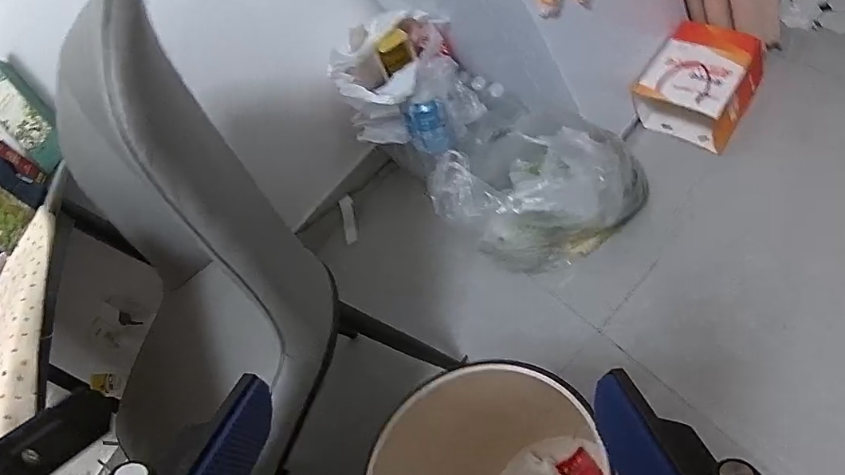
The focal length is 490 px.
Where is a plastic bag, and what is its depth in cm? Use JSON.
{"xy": [543, 191], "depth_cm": 80.8}
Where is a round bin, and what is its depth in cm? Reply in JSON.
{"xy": [437, 461], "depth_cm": 51.2}
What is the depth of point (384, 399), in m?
0.996
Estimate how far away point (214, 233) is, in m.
0.466
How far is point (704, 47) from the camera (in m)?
0.883
